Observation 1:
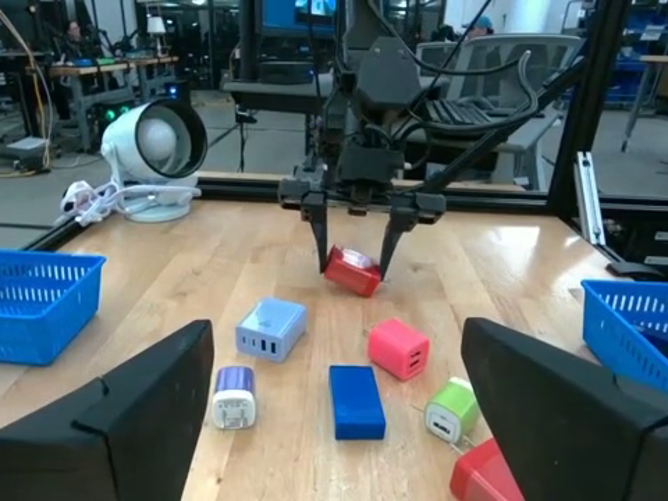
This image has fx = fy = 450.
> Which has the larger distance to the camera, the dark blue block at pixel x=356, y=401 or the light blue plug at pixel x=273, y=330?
I think the light blue plug.
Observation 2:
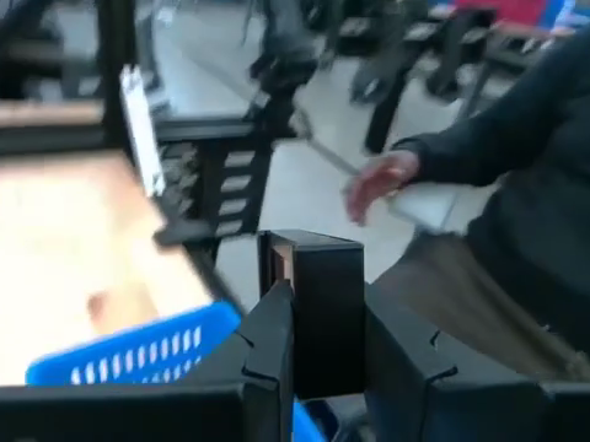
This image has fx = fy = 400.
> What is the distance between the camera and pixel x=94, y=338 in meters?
Roughly 0.277 m from the viewpoint.
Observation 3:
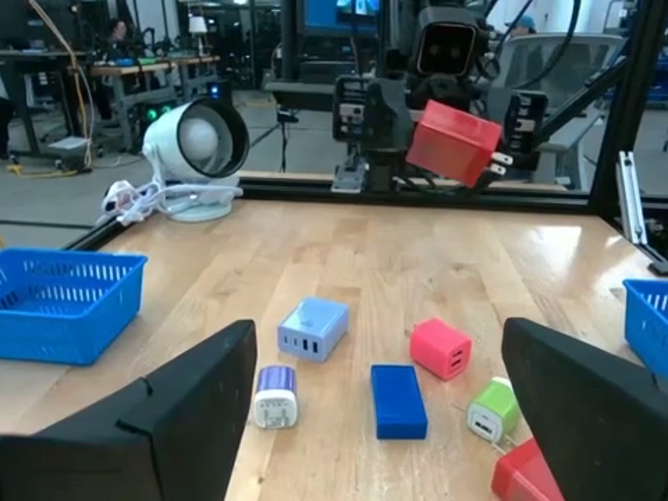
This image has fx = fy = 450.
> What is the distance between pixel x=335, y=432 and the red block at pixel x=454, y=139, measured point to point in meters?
I'd say 0.222 m.
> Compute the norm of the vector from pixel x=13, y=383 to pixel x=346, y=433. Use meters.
Around 0.270 m.
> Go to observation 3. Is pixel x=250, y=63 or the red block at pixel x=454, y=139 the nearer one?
The closer one is the red block at pixel x=454, y=139.
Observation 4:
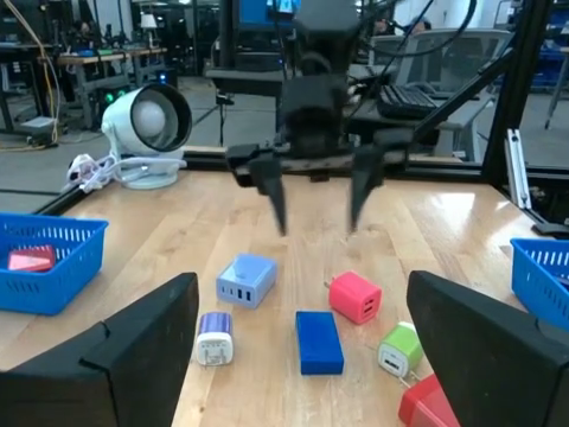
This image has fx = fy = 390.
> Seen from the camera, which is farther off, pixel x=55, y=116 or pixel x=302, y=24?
That's pixel x=55, y=116.
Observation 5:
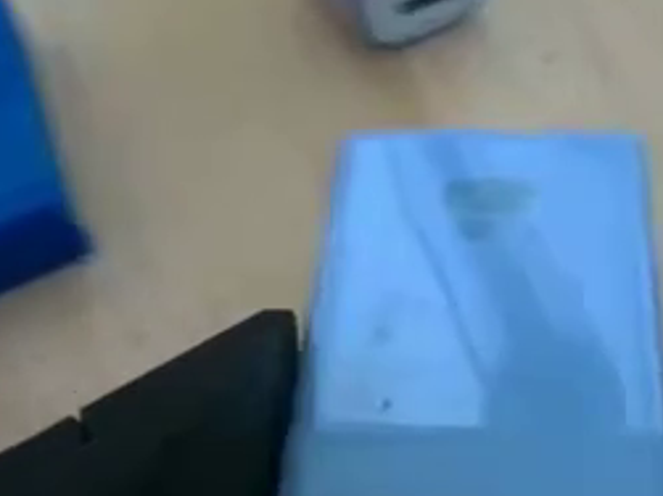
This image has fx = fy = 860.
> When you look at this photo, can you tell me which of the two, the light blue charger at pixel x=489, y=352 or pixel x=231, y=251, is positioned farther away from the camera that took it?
Pixel x=231, y=251, I'd say.
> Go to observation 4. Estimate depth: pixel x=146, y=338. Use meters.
0.070 m from the camera.
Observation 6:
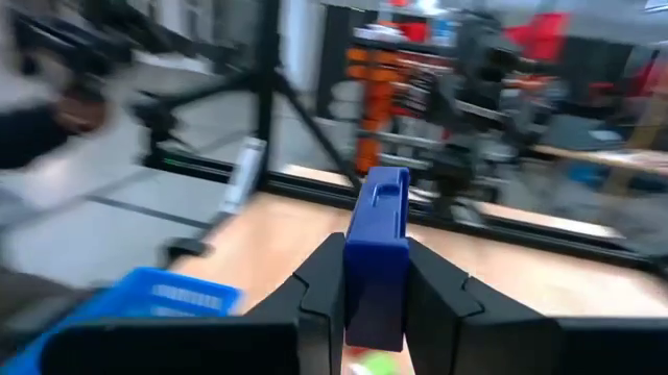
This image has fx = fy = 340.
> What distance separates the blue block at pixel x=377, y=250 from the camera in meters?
Somewhere near 0.082 m.
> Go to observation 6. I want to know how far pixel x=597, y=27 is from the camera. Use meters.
It's roughly 3.376 m from the lens.
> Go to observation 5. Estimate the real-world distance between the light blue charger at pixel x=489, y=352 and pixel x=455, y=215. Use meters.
Estimated: 0.020 m.
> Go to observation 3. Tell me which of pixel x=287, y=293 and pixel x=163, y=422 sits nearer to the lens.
It's pixel x=163, y=422.
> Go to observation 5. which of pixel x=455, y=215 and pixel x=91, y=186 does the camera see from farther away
Pixel x=91, y=186 is further.
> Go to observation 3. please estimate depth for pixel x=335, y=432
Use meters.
0.319 m.
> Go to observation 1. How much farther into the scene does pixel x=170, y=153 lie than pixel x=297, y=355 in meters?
Around 0.231 m, I think.
